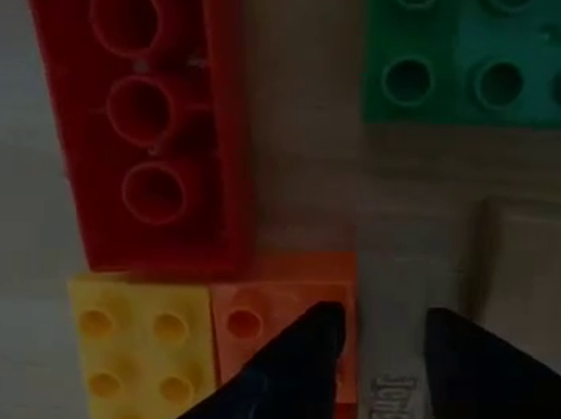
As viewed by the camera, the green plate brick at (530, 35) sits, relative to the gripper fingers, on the right.
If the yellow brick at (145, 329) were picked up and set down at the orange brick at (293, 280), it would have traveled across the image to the right.
